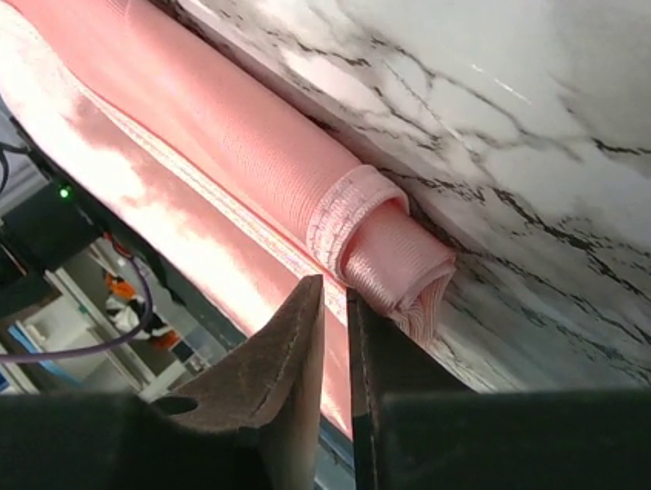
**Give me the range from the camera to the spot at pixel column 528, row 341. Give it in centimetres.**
11.2 centimetres

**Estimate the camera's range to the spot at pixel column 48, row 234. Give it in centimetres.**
50.2 centimetres

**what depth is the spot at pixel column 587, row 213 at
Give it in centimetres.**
7.5 centimetres

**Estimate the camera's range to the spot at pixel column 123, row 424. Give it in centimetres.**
4.0 centimetres

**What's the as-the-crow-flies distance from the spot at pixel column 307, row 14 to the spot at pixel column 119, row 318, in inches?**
92.7 inches

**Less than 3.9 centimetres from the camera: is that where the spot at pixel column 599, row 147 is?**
nope

